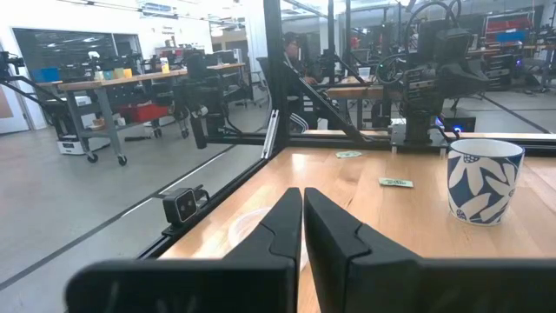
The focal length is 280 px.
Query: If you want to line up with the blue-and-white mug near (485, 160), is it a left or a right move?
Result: right
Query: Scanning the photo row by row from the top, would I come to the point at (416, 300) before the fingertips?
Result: no
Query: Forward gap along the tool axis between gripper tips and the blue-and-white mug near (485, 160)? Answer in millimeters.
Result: approx. 237mm
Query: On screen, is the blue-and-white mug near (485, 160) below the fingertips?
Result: no
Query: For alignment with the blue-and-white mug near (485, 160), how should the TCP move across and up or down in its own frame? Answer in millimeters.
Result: 256mm right, then 74mm down
